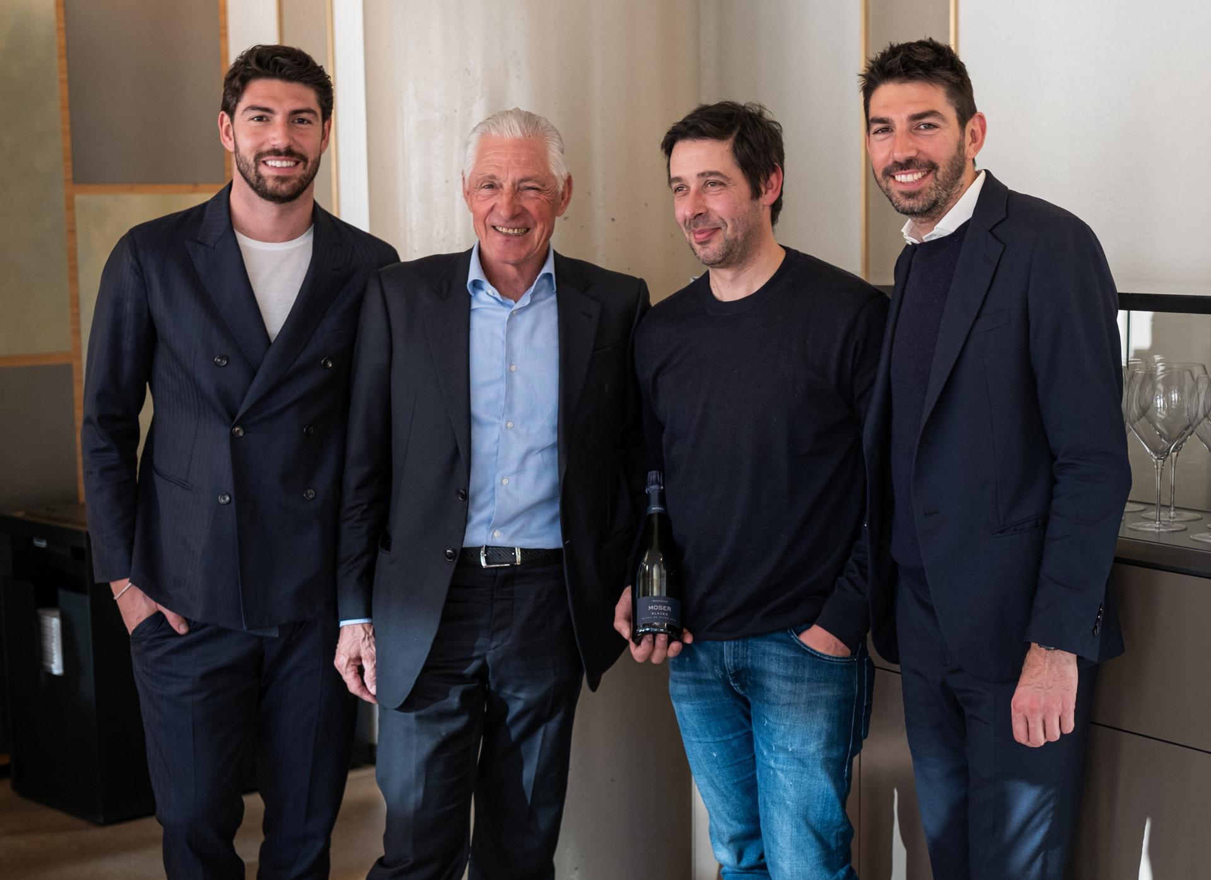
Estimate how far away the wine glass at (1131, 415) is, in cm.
252.5
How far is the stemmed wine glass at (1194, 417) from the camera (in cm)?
255.3
